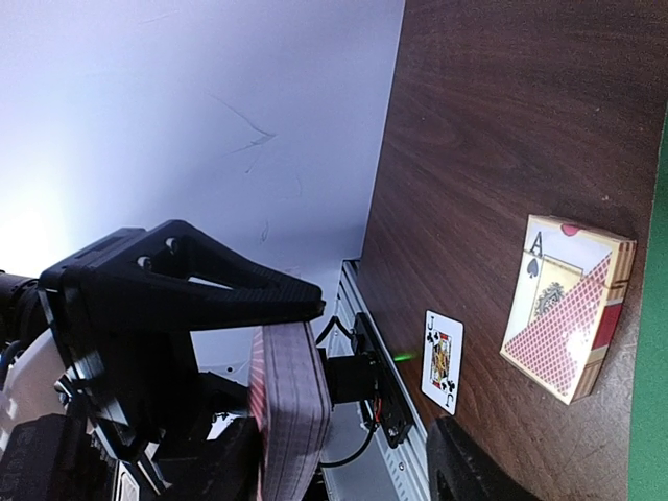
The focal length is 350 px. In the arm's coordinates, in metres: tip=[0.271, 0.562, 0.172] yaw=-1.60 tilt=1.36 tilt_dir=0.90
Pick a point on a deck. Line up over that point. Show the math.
Deck: pixel (293, 408)
Going straight down, the gripper lands at: (344, 437)
Offset right in the picture ~ 0.010 m (measured in the arm's xy plane; from this camera angle, the point appears left of the landing spot)
Offset up in the picture ~ 0.012 m
Picture right, in the arm's axes = (cos(yaw), sin(yaw)) = (cos(-1.60), sin(-1.60)) = (-0.029, -1.000)
Picture up, in the arm's axes = (-sin(yaw), cos(yaw)) = (1.000, -0.029)
Move = offset right * picture right + offset up * picture up = 0.010 * (-0.029, -1.000) + 0.012 * (1.000, -0.029) = (0.012, -0.010) m
Target = tip + move = (0.271, 0.562) + (0.012, -0.010) = (0.283, 0.552) m
Length of the move = sqrt(0.012**2 + (-0.010)**2) = 0.016 m
Lined up already (within 0.02 m)? 0.016 < 0.02, so yes
